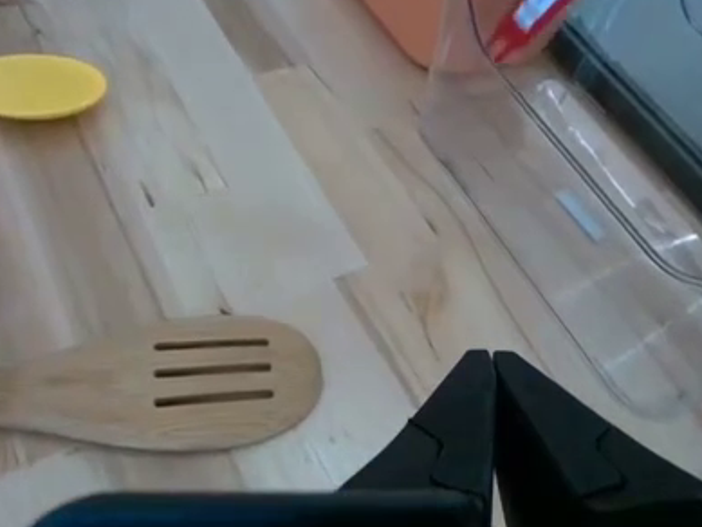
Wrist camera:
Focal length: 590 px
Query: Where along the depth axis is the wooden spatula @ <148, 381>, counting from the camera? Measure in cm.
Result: 24.2
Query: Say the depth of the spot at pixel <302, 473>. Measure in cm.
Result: 23.8
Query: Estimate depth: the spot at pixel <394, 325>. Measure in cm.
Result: 28.3
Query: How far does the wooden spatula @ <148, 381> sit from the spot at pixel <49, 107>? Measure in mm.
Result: 156
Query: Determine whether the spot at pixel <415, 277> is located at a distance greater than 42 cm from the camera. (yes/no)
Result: No
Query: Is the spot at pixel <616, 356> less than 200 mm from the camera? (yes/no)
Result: No
